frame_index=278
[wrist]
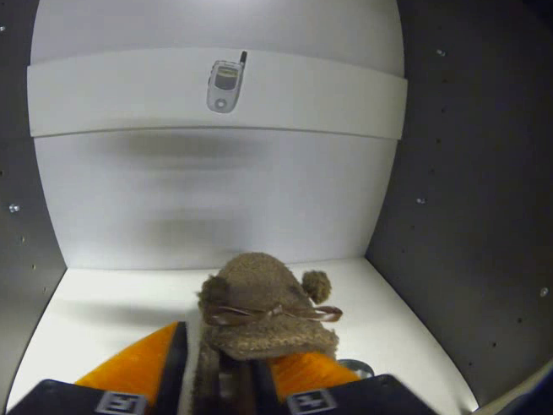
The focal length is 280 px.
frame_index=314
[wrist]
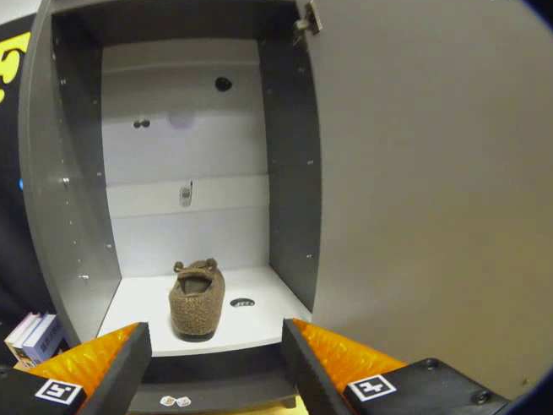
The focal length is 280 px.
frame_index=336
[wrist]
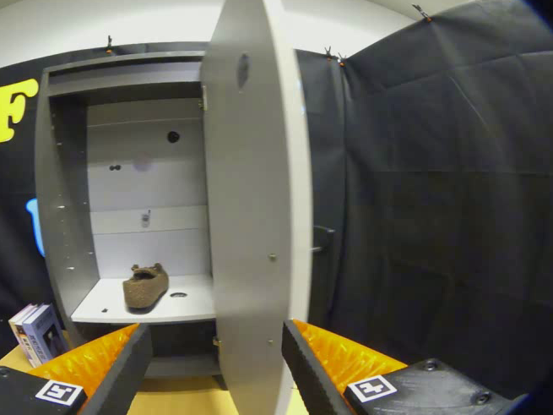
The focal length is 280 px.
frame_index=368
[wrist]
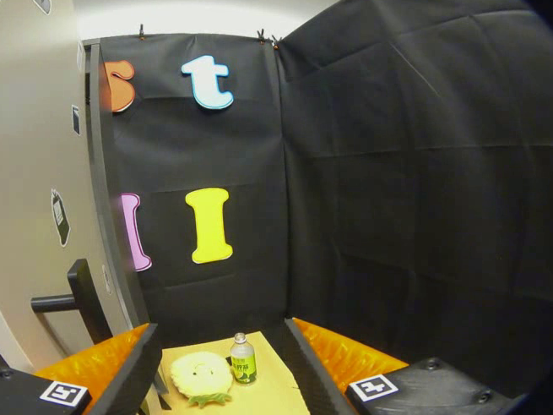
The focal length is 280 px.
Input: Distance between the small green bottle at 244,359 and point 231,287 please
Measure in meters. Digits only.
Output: 0.514
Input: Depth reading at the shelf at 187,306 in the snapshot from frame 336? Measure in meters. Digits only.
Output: 0.553
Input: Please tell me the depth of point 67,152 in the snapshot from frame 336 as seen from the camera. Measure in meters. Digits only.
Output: 0.512
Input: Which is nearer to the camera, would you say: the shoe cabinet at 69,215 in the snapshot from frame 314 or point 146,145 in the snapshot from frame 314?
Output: shoe cabinet at 69,215 in the snapshot from frame 314
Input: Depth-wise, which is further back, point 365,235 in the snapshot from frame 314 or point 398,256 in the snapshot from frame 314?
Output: point 365,235 in the snapshot from frame 314
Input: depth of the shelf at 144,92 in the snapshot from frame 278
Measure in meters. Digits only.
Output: 0.174
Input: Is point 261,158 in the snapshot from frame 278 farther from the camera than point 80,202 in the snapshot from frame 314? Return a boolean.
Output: false
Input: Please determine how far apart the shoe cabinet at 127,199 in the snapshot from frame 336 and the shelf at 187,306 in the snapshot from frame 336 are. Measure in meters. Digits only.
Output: 0.400
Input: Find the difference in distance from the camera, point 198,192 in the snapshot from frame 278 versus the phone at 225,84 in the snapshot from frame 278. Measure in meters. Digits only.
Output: 0.035
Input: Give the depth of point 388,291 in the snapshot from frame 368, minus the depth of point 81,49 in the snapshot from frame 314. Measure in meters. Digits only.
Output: 0.552
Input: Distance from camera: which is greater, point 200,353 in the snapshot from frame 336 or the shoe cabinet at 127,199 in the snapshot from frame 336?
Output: shoe cabinet at 127,199 in the snapshot from frame 336
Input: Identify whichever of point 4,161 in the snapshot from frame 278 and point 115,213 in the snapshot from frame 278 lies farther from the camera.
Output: point 115,213 in the snapshot from frame 278
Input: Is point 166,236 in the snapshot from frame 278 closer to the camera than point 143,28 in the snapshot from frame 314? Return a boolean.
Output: true
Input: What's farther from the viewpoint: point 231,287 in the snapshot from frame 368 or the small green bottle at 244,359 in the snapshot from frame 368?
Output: point 231,287 in the snapshot from frame 368
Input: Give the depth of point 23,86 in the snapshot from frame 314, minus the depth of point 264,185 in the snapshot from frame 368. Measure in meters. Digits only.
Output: -0.993
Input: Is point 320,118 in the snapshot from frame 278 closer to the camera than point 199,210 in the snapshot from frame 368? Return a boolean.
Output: true
